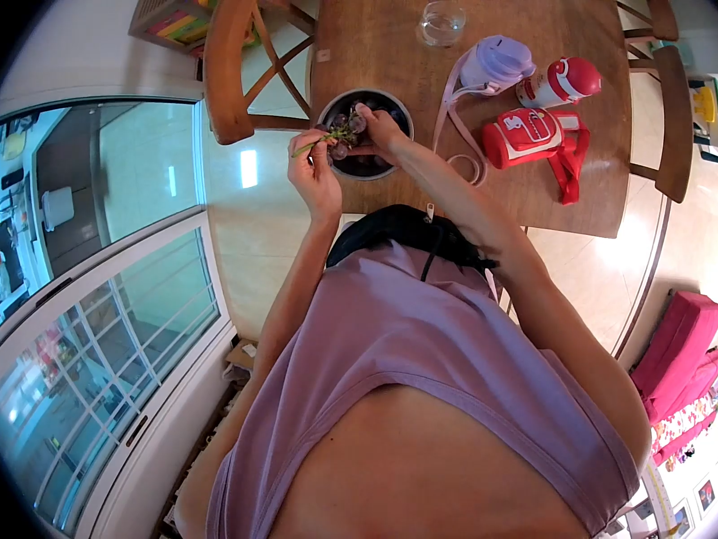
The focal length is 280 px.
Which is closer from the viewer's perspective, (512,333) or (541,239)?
(512,333)

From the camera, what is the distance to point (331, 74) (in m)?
0.480

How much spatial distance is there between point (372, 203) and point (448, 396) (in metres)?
0.457

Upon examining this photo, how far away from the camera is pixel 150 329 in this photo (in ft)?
6.012

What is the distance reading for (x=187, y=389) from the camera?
1153 millimetres

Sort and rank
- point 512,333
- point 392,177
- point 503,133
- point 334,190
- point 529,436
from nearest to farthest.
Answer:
point 529,436, point 512,333, point 334,190, point 503,133, point 392,177

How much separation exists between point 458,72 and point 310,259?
44.1 cm

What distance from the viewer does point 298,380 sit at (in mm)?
221

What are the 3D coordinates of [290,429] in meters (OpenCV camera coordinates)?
(-0.054, 0.120, 0.180)

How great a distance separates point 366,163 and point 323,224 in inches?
8.96

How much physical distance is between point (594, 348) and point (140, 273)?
180.3cm

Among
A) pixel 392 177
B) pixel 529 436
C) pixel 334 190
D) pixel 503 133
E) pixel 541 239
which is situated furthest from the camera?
pixel 541 239

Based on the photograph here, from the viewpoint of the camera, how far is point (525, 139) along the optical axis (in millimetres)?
384

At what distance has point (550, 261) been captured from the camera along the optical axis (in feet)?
3.959

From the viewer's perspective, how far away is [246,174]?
3.050 m

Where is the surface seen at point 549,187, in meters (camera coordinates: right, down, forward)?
(0.420, -0.187, 0.492)

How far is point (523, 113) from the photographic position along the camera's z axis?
37.6 centimetres

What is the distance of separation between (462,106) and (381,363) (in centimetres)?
50.5

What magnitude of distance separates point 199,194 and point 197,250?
1.056 ft

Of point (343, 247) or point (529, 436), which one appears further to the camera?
point (343, 247)

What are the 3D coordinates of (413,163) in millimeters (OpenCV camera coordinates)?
(72, -145, 356)

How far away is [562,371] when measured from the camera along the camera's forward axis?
0.152 metres

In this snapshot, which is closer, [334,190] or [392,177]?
[334,190]
